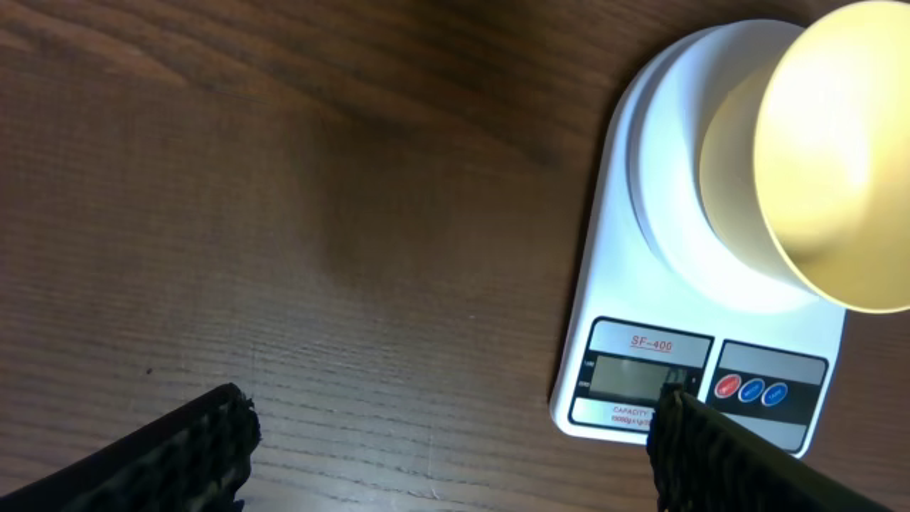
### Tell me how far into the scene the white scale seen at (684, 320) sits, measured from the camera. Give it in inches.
9.0

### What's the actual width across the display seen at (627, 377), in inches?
0.8

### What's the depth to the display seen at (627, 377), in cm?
22.8

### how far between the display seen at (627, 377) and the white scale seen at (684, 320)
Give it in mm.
40

